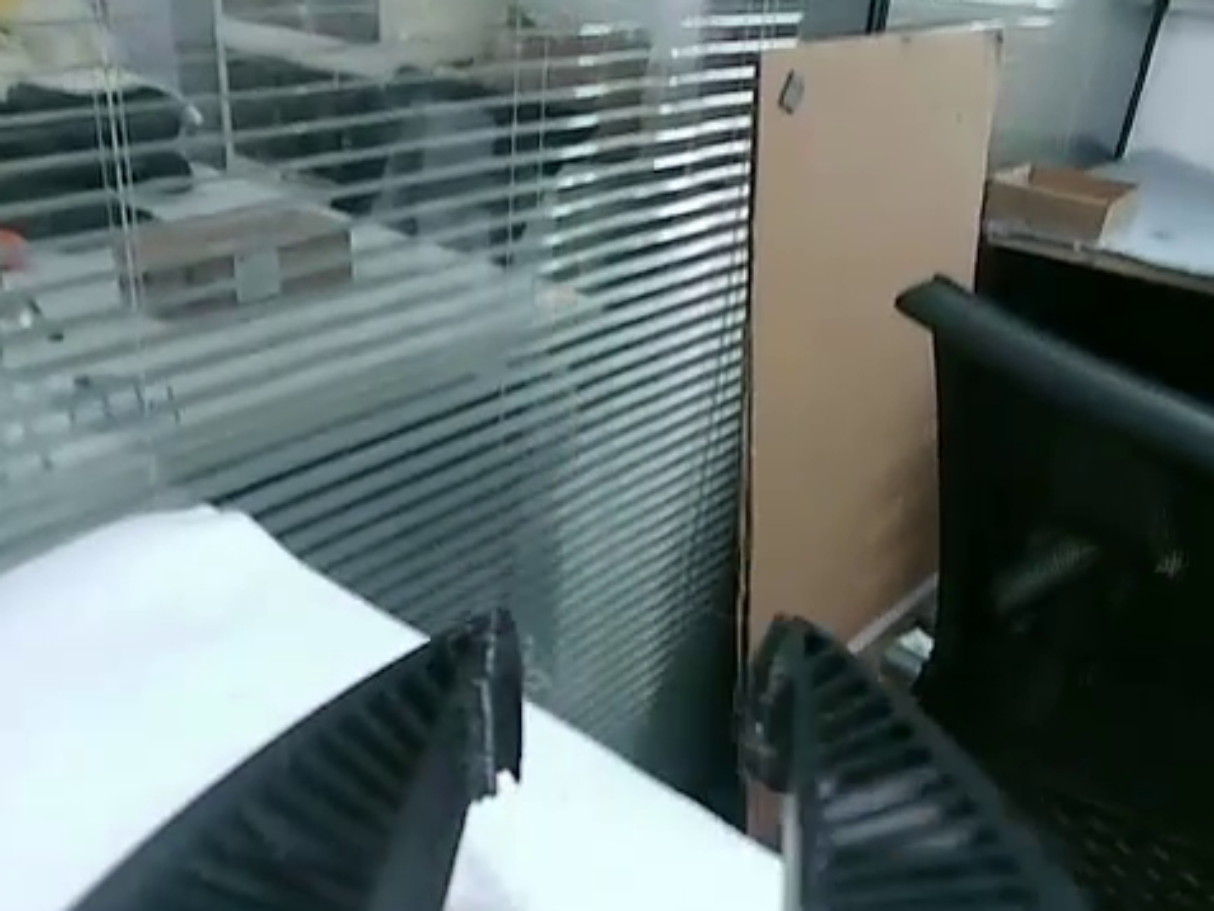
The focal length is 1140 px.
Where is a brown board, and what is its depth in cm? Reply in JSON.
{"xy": [871, 125], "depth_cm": 117.9}
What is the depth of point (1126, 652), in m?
0.599
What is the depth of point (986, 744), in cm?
72.0
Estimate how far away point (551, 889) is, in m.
0.476
